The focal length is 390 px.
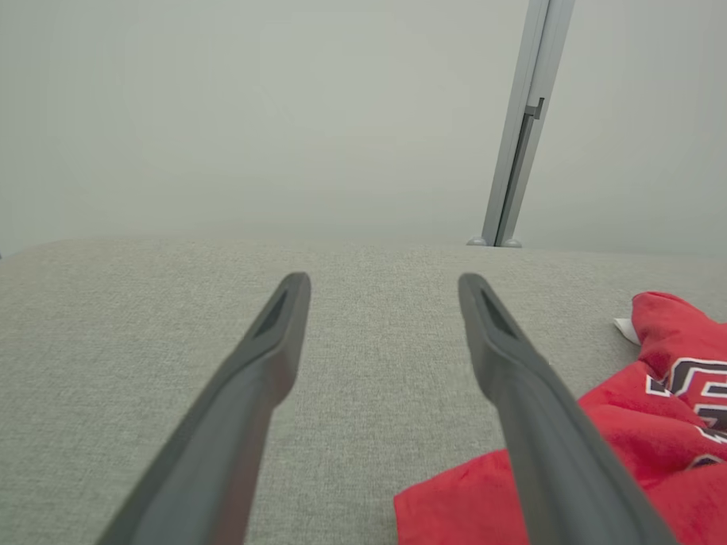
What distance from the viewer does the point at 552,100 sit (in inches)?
23.74

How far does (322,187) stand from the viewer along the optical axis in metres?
0.695

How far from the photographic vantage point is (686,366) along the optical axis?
0.201 metres

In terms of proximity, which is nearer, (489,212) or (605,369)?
(605,369)

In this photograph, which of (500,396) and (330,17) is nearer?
(500,396)

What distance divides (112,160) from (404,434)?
0.712 metres

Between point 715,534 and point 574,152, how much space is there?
0.637 meters

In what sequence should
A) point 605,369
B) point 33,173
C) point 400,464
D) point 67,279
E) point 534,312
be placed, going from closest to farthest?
point 400,464, point 605,369, point 534,312, point 67,279, point 33,173

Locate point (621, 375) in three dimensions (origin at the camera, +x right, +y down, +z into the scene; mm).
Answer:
(149, 60, 212)

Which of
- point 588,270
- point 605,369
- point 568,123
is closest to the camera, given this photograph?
point 605,369

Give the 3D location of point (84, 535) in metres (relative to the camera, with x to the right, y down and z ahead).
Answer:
(-0.122, 0.115, 0.176)

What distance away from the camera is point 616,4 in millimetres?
526

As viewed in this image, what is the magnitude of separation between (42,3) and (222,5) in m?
0.268

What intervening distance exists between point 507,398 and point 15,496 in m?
0.237

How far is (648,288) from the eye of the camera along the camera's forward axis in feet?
1.175

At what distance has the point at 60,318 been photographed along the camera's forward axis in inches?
11.98

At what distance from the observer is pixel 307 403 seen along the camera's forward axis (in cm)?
23.3

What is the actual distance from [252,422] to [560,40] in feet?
2.299

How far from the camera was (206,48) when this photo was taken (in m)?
0.589

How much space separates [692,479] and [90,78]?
0.836 m

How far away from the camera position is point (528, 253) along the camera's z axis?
426mm

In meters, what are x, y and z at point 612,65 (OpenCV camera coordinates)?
(0.396, -0.331, 0.570)

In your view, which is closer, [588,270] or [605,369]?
[605,369]
